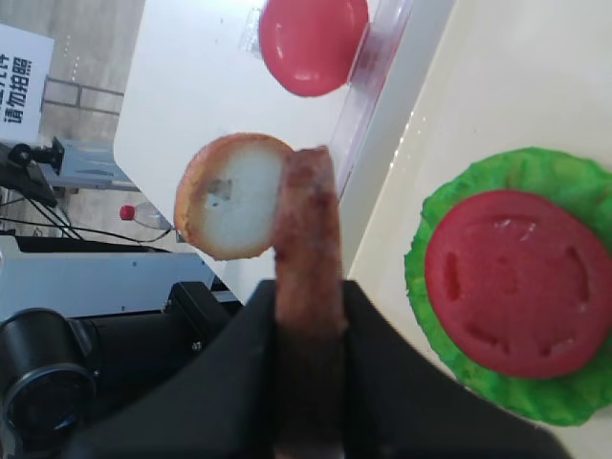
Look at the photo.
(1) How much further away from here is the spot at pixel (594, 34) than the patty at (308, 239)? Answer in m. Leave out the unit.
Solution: 0.121
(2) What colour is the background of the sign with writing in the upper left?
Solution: White
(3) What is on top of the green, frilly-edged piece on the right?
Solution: A round red piece
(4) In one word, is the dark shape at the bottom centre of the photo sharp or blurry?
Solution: Blurry
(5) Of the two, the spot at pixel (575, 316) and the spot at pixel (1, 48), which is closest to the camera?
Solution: spot at pixel (575, 316)
